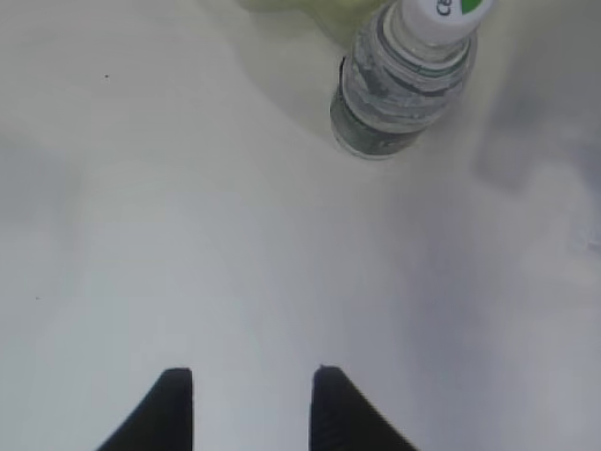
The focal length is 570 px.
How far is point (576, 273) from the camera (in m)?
0.374
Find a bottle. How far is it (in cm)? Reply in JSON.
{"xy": [405, 70], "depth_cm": 25.1}
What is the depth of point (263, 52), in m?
0.394
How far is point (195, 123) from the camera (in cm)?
39.7
